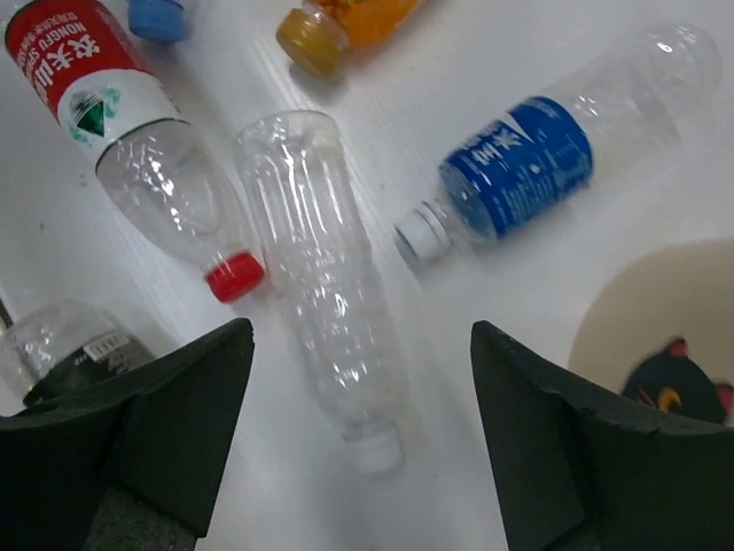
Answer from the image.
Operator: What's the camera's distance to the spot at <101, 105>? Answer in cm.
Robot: 24.0 cm
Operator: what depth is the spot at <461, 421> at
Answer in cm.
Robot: 30.2 cm
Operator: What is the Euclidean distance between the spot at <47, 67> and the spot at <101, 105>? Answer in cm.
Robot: 3.7 cm
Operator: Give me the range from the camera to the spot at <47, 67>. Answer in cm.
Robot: 24.1 cm
